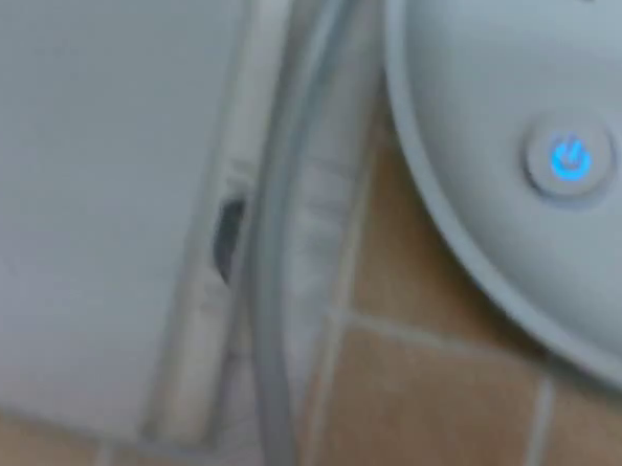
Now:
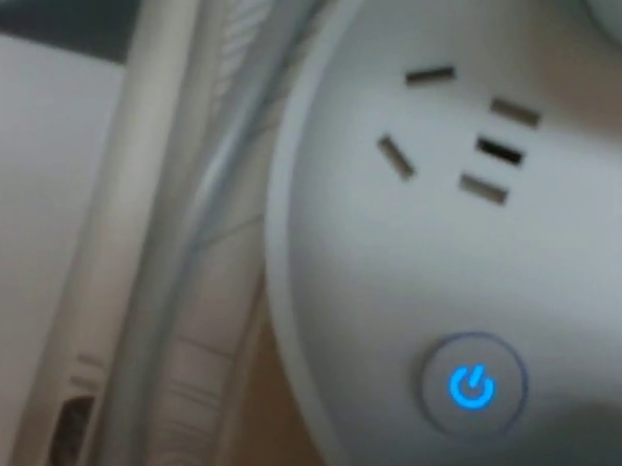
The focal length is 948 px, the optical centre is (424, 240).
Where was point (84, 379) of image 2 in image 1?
[237, 180]
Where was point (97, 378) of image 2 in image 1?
[248, 179]
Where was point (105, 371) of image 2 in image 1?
[255, 172]
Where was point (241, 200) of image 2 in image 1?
[356, 27]
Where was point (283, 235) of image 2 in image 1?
[400, 37]
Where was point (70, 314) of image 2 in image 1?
[224, 113]
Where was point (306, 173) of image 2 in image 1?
out of view
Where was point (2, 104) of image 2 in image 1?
out of view
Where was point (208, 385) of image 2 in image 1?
[332, 191]
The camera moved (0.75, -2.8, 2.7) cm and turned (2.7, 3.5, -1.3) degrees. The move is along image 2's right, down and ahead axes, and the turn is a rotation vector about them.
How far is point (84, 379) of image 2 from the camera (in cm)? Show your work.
Same point in image 1: (237, 180)
Lens distortion: small
With the camera's turn undone = (237, 180) rotated by (-2.7, -3.5, 1.3) degrees = (177, 219)
Parallax in y = 219 - 379 = -160 px
Pixels from centre = 219 - 240 = -21 px
Depth = (focal length * move down - pixels from centre * move ahead) / parallax = (948 * (-2.8) - (-21) * 2.7) / (-160) = (-2654.4 - (-56.7)) / (-160) = -2597.7 / (-160) = 16.2 cm
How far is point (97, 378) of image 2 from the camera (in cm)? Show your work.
Same point in image 1: (248, 179)
Lens distortion: small
With the camera's turn undone = (248, 179) rotated by (-2.7, -3.5, 1.3) degrees = (189, 219)
Parallax in y = 219 - 378 = -159 px
Pixels from centre = 219 - 240 = -21 px
Depth = (focal length * move down - pixels from centre * move ahead) / parallax = (948 * (-2.8) - (-21) * 2.7) / (-159) = (-2654.4 - (-56.7)) / (-159) = -2597.7 / (-159) = 16.3 cm
